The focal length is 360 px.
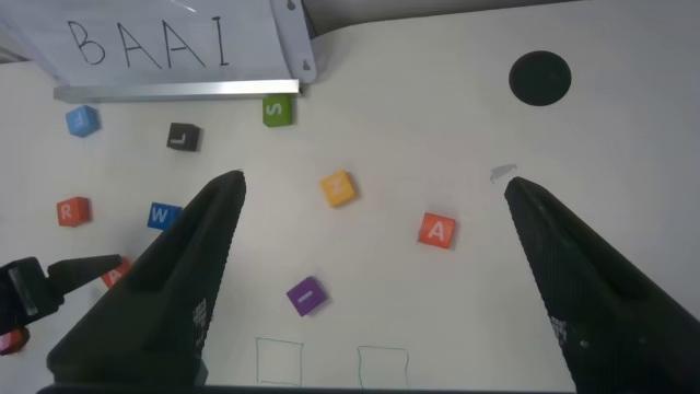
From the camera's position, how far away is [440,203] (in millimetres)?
365

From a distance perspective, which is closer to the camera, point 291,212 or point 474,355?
point 474,355

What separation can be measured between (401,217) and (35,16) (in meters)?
0.440

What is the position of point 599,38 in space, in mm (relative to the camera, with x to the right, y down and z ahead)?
(256, -164, 355)

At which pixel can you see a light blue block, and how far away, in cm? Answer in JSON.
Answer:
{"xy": [80, 120], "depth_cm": 43.9}

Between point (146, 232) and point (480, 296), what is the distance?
383 millimetres

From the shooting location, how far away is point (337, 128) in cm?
39.4

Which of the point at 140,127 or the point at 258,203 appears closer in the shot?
the point at 258,203

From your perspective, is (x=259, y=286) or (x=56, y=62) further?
(x=56, y=62)

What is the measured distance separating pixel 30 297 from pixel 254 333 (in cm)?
19.5

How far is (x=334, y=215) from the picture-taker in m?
0.383

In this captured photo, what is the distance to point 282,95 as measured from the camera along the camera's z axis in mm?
395

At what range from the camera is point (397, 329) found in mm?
357

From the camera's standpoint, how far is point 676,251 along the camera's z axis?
0.322 meters

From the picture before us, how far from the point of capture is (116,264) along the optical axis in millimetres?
341

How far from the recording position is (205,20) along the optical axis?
1.141 ft

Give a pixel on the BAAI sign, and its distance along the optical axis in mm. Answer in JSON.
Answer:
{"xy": [153, 44], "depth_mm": 379}

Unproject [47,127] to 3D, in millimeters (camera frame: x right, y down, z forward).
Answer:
(-400, -98, 468)

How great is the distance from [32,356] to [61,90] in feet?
1.087
